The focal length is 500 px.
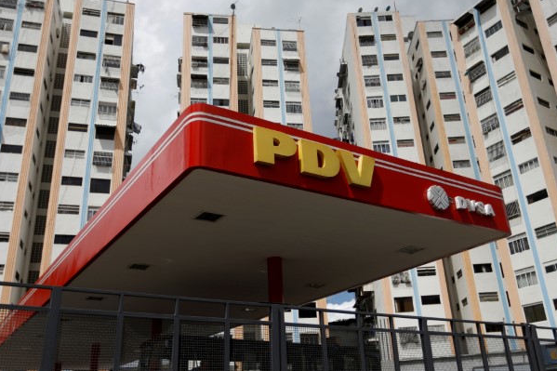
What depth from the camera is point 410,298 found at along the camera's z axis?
5049cm

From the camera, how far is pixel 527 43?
166ft

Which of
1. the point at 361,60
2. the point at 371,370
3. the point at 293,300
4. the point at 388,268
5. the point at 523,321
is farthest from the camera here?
the point at 361,60

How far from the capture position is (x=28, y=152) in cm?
4904

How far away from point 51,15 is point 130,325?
2276 inches

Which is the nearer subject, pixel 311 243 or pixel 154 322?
pixel 154 322

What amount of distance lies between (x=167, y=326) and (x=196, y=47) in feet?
192

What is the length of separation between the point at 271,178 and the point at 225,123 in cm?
137

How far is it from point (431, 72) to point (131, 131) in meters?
38.8

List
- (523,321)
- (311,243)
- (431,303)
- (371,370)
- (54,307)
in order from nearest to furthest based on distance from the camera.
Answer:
(54,307)
(371,370)
(311,243)
(523,321)
(431,303)

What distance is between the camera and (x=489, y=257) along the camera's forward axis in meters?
52.0

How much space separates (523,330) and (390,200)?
4380 mm

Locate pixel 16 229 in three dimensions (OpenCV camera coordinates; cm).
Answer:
(-2399, 400, 4582)

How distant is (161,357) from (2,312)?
228 cm

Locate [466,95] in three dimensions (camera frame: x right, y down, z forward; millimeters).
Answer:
(20241, -9717, 53818)

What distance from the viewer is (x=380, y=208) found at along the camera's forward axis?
11.5 metres

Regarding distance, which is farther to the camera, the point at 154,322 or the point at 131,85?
the point at 131,85

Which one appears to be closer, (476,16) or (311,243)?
(311,243)

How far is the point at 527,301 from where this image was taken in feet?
140

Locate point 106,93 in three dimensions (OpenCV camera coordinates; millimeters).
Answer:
(-18997, -10165, 55273)

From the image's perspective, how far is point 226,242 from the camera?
13.0 m

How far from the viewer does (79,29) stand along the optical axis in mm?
57784

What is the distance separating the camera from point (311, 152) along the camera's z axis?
34.5 ft
